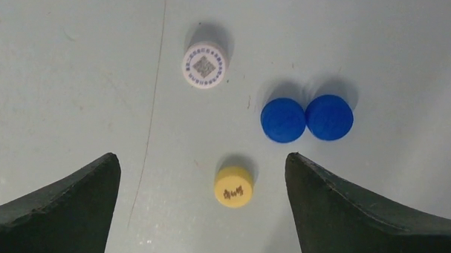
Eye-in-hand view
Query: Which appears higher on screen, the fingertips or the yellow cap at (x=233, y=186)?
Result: The fingertips
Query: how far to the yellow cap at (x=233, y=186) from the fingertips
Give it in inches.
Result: Around 3.8 in
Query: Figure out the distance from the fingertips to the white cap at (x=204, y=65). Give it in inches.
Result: Around 3.1 in
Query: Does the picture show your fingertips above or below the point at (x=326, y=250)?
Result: Above
